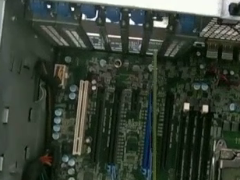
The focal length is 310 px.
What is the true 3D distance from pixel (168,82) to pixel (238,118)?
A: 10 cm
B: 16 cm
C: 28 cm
A
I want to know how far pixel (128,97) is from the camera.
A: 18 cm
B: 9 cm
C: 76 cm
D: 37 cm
D
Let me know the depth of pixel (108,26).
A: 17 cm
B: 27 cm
B
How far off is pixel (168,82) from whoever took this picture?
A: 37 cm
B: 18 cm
A
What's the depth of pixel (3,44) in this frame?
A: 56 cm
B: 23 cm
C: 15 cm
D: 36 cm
B
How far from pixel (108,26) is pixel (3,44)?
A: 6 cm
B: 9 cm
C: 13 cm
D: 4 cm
B
